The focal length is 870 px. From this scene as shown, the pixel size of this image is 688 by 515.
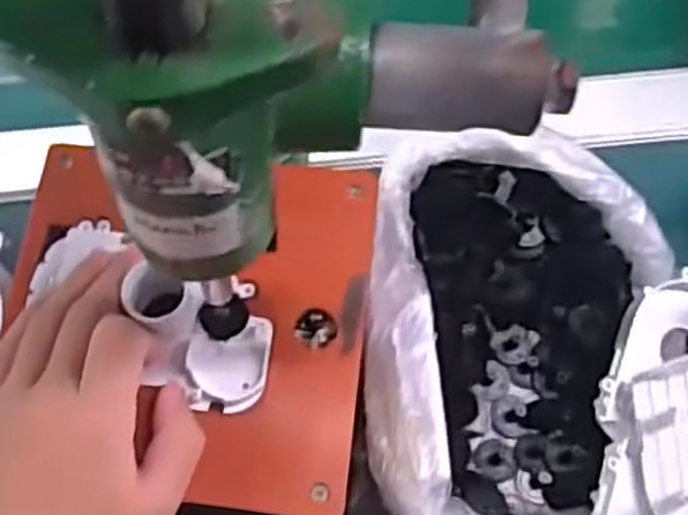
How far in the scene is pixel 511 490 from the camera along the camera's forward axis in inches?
16.02

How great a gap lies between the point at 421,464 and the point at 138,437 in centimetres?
11.4

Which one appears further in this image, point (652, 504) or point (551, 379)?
point (551, 379)

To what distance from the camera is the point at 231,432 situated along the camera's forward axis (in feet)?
1.120

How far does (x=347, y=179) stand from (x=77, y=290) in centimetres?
12.4

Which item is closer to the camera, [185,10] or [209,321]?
[185,10]

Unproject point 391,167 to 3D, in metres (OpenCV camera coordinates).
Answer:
(0.022, -0.041, 0.409)

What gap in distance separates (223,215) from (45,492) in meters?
0.140

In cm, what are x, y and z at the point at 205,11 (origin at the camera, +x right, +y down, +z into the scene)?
(-2.9, -5.1, 18.0)

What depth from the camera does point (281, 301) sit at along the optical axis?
0.365 m

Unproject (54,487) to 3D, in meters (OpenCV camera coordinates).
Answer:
(-0.103, 0.082, 0.299)

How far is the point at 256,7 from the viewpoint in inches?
7.15

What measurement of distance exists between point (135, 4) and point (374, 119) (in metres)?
0.079

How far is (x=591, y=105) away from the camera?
495mm

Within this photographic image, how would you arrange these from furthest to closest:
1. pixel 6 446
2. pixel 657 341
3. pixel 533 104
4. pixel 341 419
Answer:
1. pixel 657 341
2. pixel 341 419
3. pixel 6 446
4. pixel 533 104

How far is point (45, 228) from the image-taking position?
14.44 inches

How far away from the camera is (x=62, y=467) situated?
301mm

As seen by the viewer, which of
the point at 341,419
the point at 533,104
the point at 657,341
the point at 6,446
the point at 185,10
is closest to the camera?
the point at 185,10

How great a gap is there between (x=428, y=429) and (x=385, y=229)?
94 mm

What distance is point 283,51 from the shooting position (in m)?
0.180

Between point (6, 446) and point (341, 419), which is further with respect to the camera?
point (341, 419)

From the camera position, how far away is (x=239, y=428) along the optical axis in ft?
1.126

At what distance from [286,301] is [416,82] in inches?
6.30
